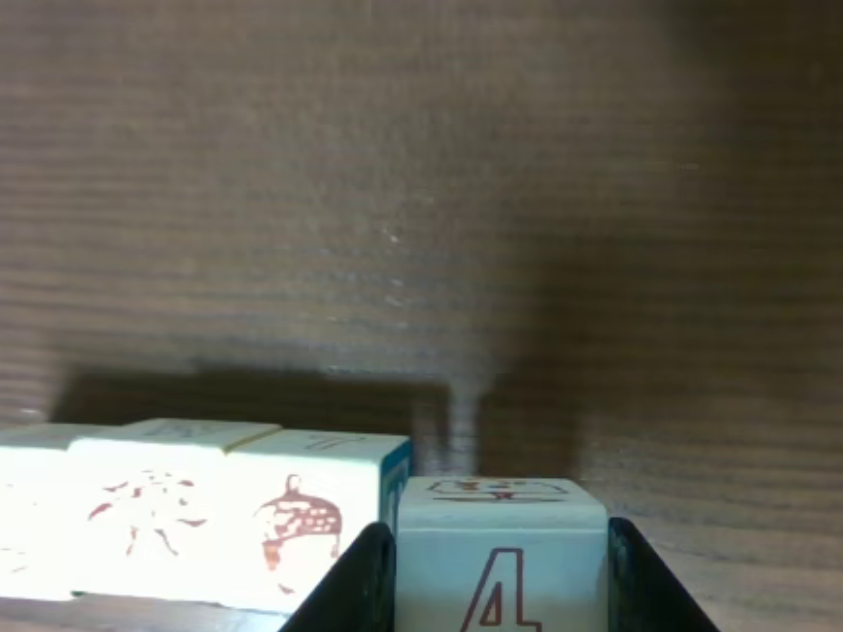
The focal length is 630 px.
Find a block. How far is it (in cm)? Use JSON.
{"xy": [502, 537], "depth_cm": 8.6}
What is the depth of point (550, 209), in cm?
14.3
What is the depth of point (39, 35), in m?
0.15
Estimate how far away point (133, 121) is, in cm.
15.0
